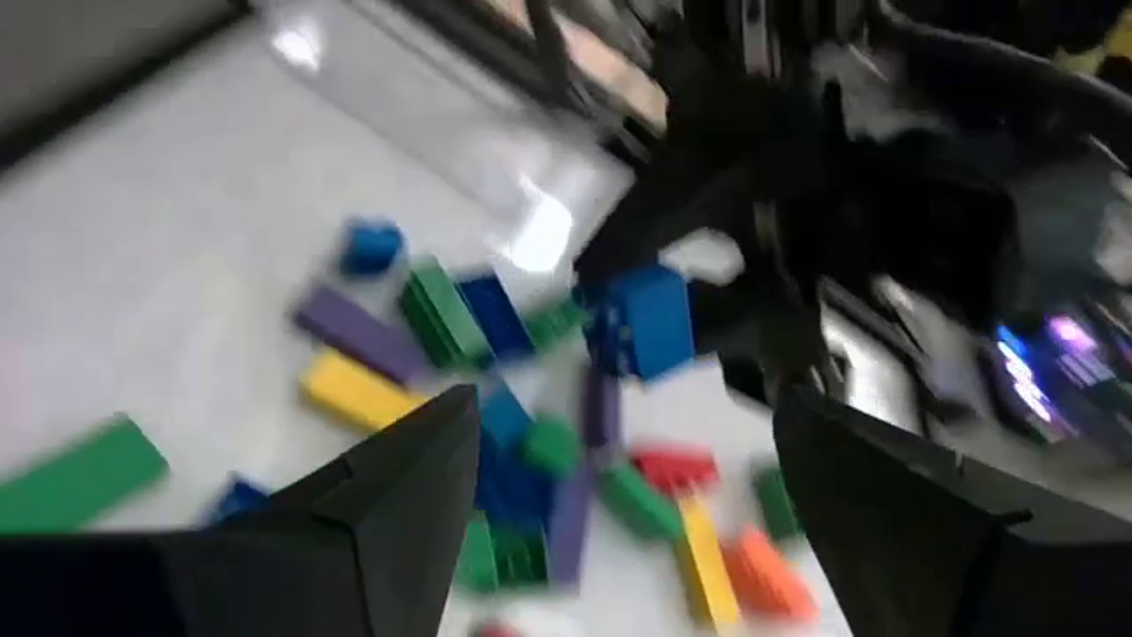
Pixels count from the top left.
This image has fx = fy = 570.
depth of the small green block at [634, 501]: 0.349 m
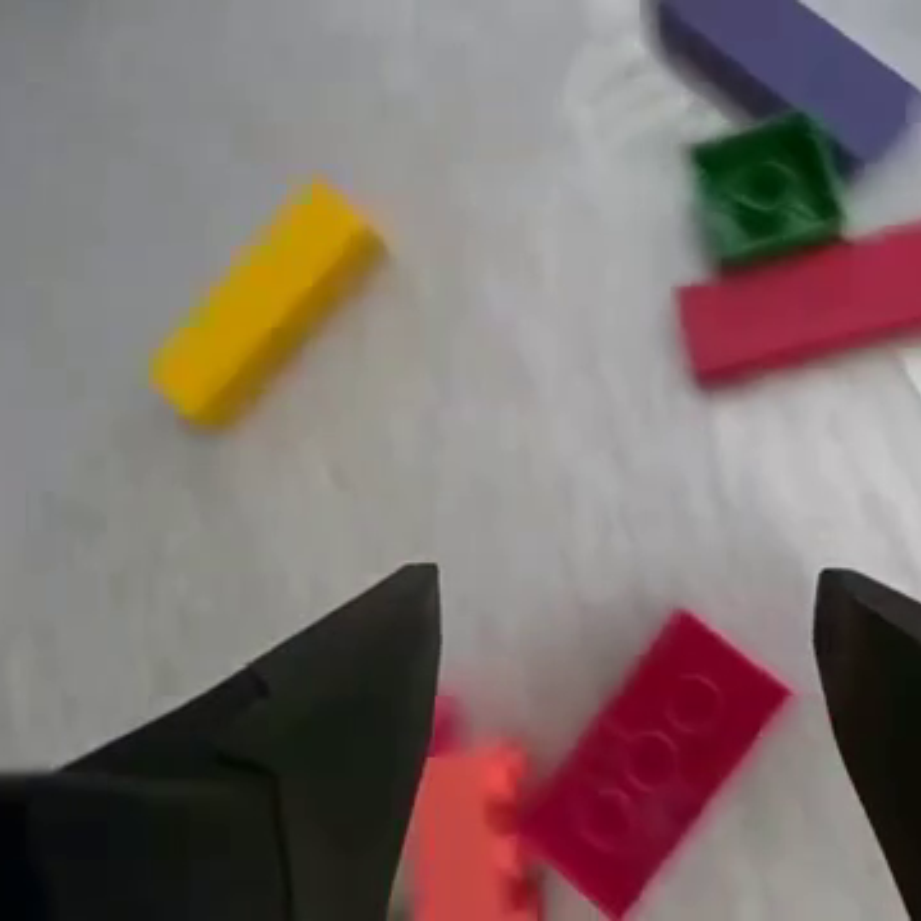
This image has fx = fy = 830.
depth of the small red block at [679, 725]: 0.185 m
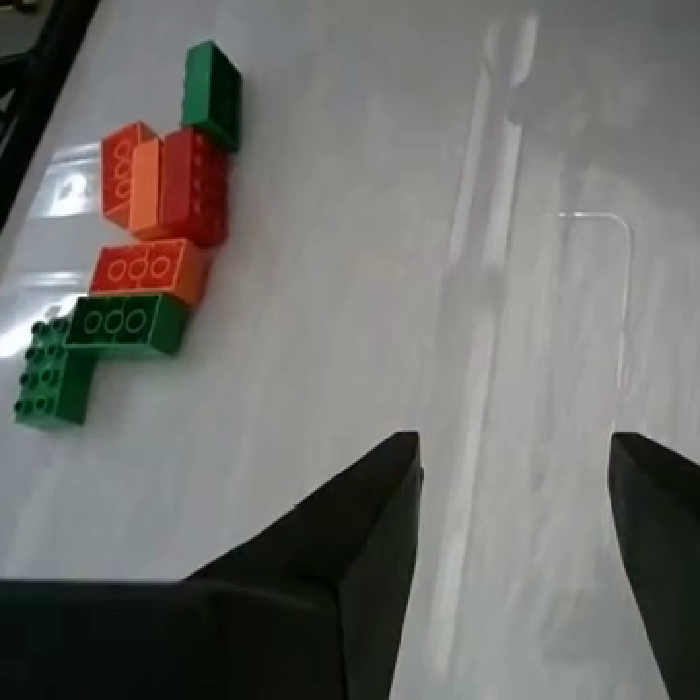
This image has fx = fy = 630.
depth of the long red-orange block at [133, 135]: 0.394 m
